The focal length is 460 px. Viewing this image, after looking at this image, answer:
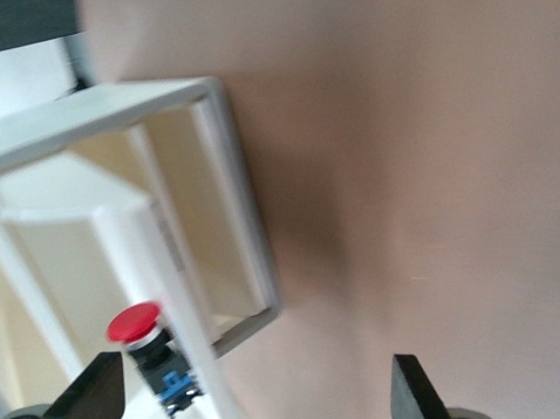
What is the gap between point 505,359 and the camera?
0.28m

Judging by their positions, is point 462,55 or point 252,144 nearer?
point 462,55

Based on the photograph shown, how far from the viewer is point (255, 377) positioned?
0.77m

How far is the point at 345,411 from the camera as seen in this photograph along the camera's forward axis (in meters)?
0.52

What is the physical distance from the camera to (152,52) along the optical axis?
0.54 metres

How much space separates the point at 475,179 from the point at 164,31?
1.228 feet

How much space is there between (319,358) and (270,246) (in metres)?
0.14

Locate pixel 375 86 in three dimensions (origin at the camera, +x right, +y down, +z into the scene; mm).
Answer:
(57, -74, 272)

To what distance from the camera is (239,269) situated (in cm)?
52.6

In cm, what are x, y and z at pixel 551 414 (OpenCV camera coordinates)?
(16.2, 12.3, 26.7)

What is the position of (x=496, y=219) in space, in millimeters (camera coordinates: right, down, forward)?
(116, 5, 241)

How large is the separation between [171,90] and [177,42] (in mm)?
86

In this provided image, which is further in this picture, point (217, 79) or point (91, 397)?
point (217, 79)

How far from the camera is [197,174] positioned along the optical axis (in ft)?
1.60

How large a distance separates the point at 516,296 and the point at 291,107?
0.20 metres

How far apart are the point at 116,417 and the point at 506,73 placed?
210mm

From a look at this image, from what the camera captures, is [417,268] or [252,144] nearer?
[417,268]

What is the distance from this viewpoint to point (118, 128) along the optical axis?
386mm

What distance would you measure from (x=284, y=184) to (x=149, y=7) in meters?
0.26

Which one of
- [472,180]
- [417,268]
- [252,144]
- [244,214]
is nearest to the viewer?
[472,180]

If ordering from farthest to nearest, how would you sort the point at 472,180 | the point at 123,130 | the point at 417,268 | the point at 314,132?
the point at 123,130 → the point at 314,132 → the point at 417,268 → the point at 472,180

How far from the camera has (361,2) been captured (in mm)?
254

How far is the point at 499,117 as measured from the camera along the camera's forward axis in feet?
0.71
